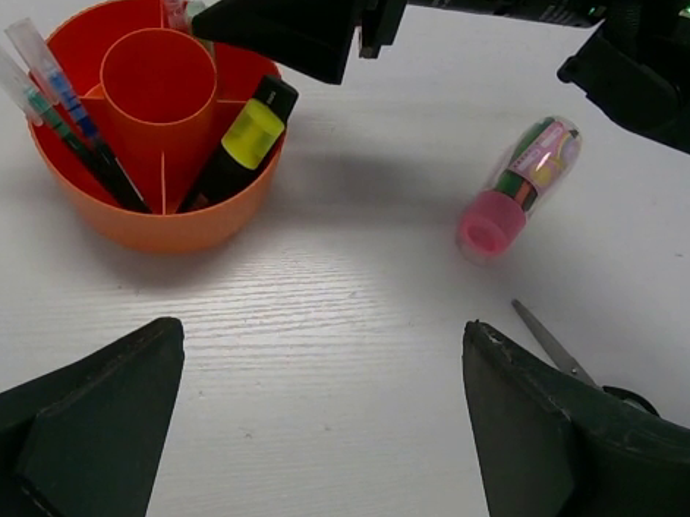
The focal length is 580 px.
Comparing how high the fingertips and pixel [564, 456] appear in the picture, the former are higher.
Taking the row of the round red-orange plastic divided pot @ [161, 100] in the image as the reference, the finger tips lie below it.
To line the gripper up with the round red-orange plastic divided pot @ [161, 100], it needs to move 0.106 m to the left.
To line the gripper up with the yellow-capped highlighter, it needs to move 0.048 m to the left.
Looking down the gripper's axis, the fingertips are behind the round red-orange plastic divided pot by 0.221 m.
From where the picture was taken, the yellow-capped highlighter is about 0.331 m away.
